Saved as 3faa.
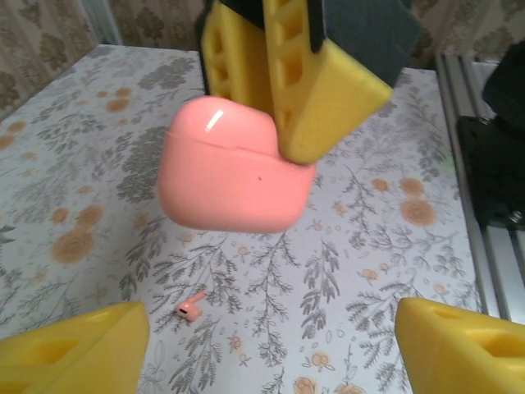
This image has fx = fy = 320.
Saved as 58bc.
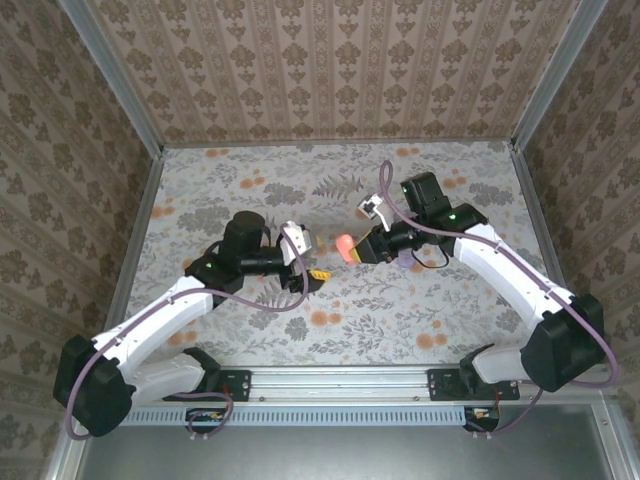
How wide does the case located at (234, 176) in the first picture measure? about 2.1 inches
